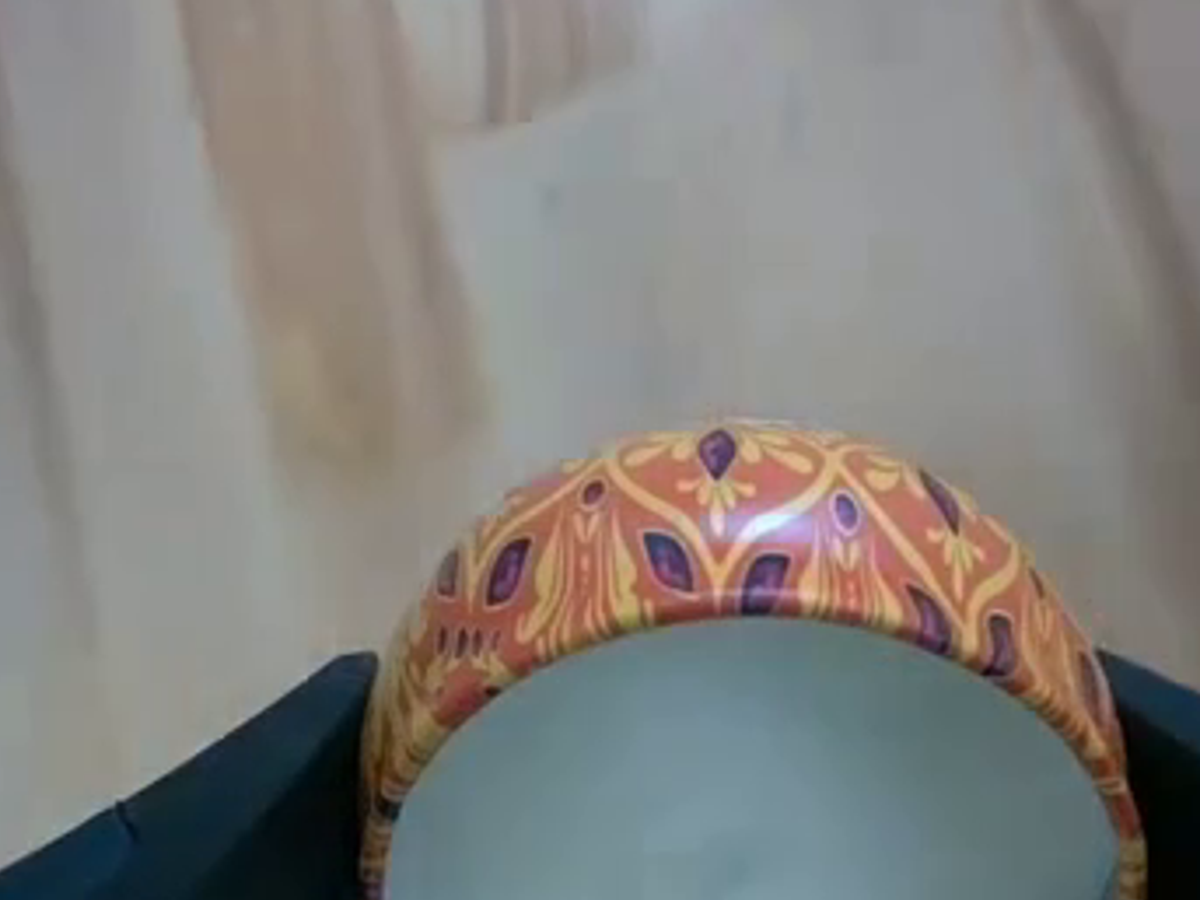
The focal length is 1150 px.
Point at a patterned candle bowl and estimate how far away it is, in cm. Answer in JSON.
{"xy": [757, 828], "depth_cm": 9.5}
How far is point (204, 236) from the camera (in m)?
0.19
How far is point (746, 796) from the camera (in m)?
0.09
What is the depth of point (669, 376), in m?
0.16
